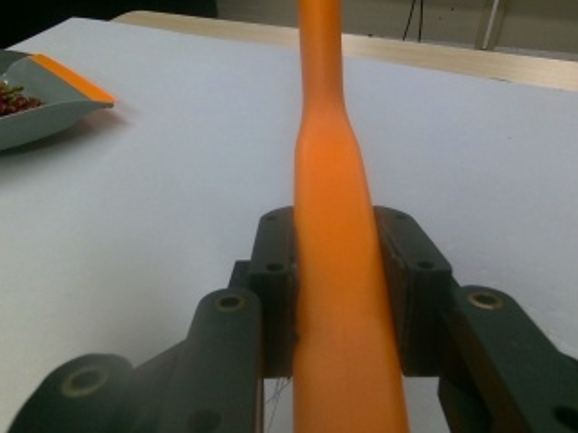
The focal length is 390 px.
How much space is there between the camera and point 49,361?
0.18 meters

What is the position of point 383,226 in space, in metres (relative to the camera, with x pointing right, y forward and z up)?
(0.024, 0.099, -0.003)

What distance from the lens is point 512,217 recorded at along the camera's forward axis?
21.8cm

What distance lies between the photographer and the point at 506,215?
0.723 ft

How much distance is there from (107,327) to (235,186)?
4.47 inches

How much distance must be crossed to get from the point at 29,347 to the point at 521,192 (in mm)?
279

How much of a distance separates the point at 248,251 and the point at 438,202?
0.380 feet

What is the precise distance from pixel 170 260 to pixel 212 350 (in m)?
0.17

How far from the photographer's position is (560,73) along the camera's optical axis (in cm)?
36.2

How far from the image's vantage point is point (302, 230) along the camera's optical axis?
0.338 ft

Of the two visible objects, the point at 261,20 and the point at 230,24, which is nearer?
the point at 230,24

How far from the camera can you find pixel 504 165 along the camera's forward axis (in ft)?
0.82

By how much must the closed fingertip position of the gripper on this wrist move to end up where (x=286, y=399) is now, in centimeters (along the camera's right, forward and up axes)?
(-1.2, 4.9, -6.7)

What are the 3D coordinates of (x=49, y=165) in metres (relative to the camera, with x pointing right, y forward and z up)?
(-0.181, 0.299, 0.039)

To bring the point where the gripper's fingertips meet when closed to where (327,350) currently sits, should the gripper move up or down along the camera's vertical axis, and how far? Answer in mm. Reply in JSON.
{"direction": "down", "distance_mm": 19}

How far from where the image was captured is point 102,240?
0.24 m

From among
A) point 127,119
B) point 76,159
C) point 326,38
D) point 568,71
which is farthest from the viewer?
point 568,71

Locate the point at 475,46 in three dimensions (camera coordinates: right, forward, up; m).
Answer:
(0.625, 1.290, 0.570)

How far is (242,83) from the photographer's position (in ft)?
1.18

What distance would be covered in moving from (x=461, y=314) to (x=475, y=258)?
15.1 centimetres

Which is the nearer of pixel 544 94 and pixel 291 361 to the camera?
pixel 291 361

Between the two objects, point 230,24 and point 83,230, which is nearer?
point 83,230

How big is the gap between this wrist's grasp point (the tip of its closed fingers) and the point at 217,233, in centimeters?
13.1

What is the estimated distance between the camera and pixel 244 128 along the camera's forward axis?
1.011 feet

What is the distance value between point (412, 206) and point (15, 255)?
239 millimetres

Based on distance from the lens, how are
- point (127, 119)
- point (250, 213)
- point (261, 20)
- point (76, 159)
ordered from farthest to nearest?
point (261, 20) > point (127, 119) > point (76, 159) > point (250, 213)

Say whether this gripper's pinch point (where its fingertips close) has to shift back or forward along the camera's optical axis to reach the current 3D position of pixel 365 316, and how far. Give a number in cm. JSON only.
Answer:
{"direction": "back", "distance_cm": 2.9}
